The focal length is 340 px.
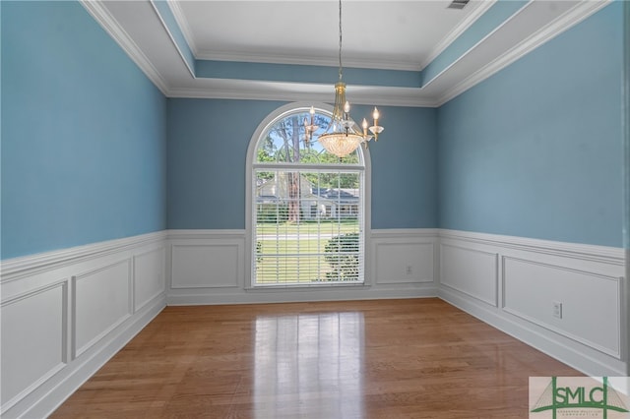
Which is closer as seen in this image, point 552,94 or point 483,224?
point 552,94

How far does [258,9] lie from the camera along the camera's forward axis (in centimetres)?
305

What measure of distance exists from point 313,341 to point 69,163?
7.78 feet

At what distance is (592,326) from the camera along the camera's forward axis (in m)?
2.49

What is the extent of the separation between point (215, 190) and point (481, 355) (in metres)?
3.44

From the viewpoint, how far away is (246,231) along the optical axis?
173 inches

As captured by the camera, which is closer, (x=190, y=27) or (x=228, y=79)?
(x=190, y=27)

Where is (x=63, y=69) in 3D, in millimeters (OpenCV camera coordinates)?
(-1593, -889, 2129)

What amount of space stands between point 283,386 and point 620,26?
342 centimetres

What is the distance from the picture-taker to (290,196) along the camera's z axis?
4516 millimetres

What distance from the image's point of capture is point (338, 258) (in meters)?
4.62

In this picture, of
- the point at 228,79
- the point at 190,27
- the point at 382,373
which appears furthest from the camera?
the point at 228,79

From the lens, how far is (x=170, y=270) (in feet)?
14.0

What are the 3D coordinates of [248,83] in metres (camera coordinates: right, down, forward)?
(-0.79, -1.51, 4.02)

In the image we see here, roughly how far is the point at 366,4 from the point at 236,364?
3.24 meters

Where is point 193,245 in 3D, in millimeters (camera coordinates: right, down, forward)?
(-1564, 462, 4324)

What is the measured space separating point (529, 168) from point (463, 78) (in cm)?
142

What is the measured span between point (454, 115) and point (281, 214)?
2.58 m

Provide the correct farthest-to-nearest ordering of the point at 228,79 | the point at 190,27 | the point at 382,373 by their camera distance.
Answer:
the point at 228,79 → the point at 190,27 → the point at 382,373

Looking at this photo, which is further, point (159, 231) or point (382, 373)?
point (159, 231)

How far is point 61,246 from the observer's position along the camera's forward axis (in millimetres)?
2121

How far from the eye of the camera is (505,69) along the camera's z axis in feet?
11.0

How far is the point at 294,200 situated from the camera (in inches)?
178
